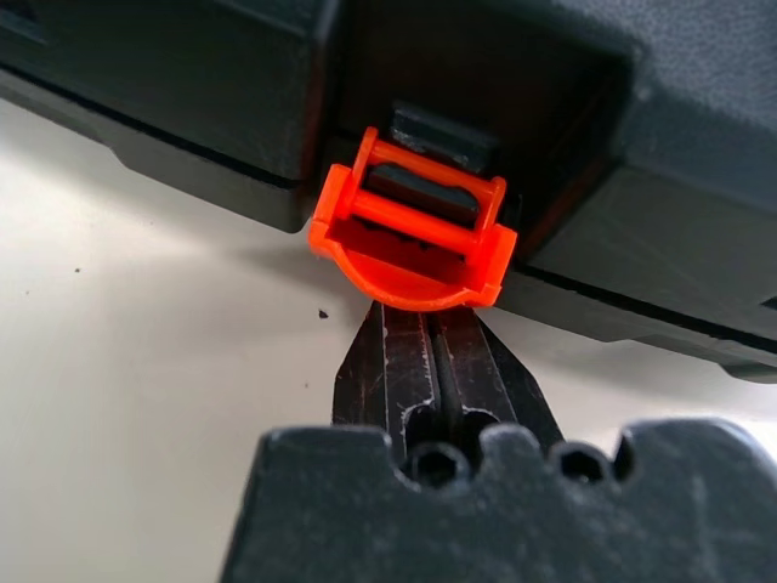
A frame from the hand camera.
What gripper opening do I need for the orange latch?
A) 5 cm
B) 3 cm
B
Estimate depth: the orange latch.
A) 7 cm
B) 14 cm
A
